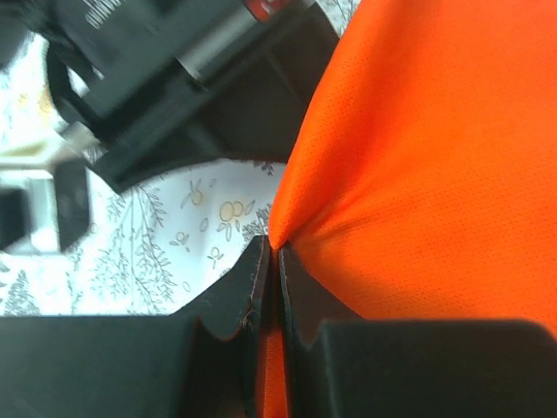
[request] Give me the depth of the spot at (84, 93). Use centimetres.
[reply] Around 13.1 centimetres.
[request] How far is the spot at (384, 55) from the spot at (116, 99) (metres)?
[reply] I'd say 0.097 metres.
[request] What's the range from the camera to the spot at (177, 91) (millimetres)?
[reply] Around 140 millimetres.
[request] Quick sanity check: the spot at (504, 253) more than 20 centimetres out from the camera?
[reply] no
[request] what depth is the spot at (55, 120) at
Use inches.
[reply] About 12.8 inches.
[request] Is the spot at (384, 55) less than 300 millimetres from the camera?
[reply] yes
